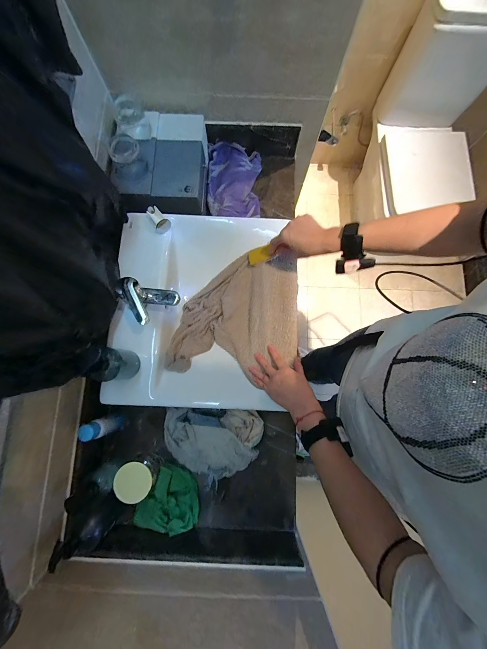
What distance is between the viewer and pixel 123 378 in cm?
55.7

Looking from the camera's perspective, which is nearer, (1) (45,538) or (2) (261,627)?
(2) (261,627)

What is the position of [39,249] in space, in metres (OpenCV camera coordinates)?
(-0.304, -0.112, 0.377)

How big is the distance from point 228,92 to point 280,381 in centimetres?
74.5

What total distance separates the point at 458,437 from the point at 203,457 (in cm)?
53.5

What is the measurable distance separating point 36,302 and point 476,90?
5.833ft

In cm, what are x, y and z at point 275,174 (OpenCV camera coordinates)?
(10.6, -49.6, 84.0)

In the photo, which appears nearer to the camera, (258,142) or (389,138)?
(258,142)

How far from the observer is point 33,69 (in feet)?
1.160

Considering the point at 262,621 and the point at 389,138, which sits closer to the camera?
the point at 262,621

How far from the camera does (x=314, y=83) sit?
2.122 feet

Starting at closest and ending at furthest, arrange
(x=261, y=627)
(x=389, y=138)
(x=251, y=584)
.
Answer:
(x=261, y=627)
(x=251, y=584)
(x=389, y=138)

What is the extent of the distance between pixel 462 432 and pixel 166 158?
0.810 meters

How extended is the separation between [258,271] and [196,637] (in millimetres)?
688

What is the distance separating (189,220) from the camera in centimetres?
64.9

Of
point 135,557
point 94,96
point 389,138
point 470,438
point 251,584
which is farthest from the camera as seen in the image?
point 389,138

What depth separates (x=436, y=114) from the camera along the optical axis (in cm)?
119.4

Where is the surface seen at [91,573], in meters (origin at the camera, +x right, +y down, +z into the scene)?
(-0.307, 0.501, 0.510)

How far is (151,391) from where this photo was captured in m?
0.576

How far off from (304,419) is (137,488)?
43.1 cm

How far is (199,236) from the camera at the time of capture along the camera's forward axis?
681 mm

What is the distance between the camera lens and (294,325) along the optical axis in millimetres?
589

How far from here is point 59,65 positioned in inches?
16.97
